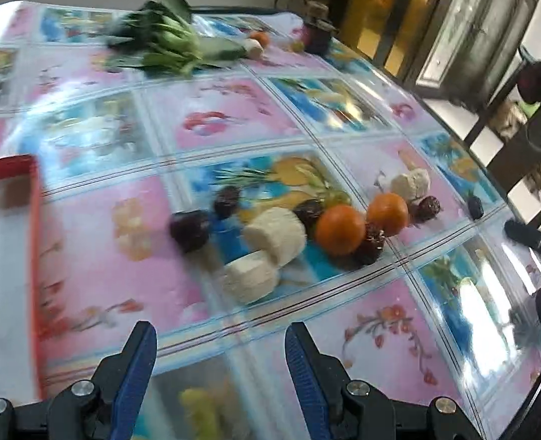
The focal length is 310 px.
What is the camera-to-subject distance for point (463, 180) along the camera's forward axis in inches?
13.74

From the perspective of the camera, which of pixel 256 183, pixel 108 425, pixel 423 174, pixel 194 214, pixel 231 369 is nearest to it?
pixel 108 425

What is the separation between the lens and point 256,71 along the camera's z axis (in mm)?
385

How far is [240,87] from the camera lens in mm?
347

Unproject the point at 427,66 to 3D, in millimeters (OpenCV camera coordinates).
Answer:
(1439, -1368, 2268)

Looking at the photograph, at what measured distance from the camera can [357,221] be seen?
0.211 meters

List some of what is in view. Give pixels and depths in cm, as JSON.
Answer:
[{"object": "counter", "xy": [104, 254], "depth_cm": 18.2}]

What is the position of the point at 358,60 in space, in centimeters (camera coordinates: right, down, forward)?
(17.1, -29.1, 50.1)

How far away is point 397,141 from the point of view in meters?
0.358

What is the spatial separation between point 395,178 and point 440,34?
8.853 ft

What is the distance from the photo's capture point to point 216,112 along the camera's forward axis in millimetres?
303

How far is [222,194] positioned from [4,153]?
225 millimetres

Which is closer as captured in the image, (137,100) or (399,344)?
(399,344)

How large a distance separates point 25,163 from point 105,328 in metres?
0.144

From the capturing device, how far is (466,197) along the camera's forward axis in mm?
331

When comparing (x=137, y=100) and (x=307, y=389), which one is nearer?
(x=307, y=389)

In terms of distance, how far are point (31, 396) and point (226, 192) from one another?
187 millimetres

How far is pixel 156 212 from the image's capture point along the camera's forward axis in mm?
212
